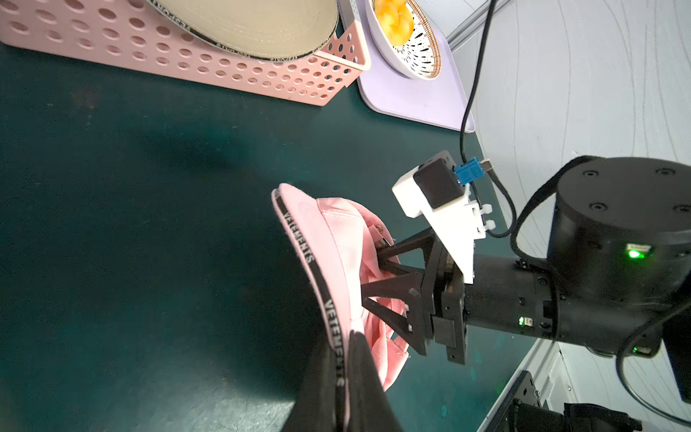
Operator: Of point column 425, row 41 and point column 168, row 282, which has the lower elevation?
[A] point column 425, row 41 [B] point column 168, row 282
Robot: B
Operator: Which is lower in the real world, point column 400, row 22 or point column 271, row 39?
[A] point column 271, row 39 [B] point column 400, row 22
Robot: B
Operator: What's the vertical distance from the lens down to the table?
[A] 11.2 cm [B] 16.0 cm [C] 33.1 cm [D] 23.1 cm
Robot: D
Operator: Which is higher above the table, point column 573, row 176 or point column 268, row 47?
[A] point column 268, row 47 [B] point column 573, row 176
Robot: B
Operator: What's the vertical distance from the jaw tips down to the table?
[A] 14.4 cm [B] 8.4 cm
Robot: A
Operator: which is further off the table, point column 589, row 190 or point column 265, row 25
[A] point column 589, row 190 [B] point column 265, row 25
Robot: A
